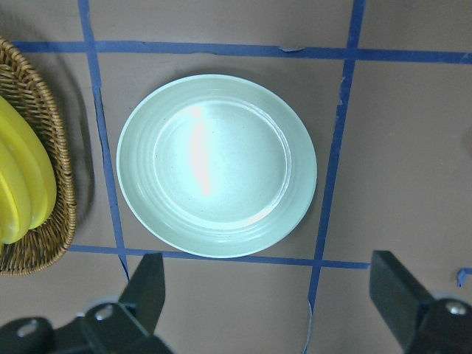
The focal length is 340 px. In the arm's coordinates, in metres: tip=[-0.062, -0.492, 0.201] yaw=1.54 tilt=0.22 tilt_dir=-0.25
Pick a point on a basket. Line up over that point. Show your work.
Basket: at (45, 243)
Going straight down, the gripper lands at: (267, 133)
Offset right in the image ≈ -0.252 m
Offset up in the image ≈ -0.126 m
Image right, in the arm's axes = (cos(yaw), sin(yaw)) = (cos(1.54), sin(1.54)) = (0.031, 1.000)
Image up, in the arm's axes = (-sin(yaw), cos(yaw)) = (-1.000, 0.031)
Move = offset right × image right + offset up × image up = -0.252 × (0.031, 1.000) + (-0.126) × (-1.000, 0.031) = (0.118, -0.256) m
New position = tip + move = (-0.062, -0.492) + (0.118, -0.256) = (0.056, -0.748) m
Distance to move = √(0.118² + (-0.256)²) = 0.282 m
Lined up to begin with (within 0.02 m)? 0.282 ≥ 0.02, so no
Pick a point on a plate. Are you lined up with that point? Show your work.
Plate: at (217, 160)
Going straight down, the gripper lands at: (267, 133)
Offset right in the image ≈ -0.050 m
Offset up in the image ≈ -0.029 m
Image right, in the arm's axes = (cos(yaw), sin(yaw)) = (cos(1.54), sin(1.54)) = (0.031, 1.000)
Image up, in the arm's axes = (-sin(yaw), cos(yaw)) = (-1.000, 0.031)
Move = offset right × image right + offset up × image up = -0.050 × (0.031, 1.000) + (-0.029) × (-1.000, 0.031) = (0.027, -0.051) m
New position = tip + move = (-0.062, -0.492) + (0.027, -0.051) = (-0.035, -0.543) m
Distance to move = √(0.027² + (-0.051)²) = 0.058 m
Lined up (within 0.02 m)? 0.058 ≥ 0.02, so no
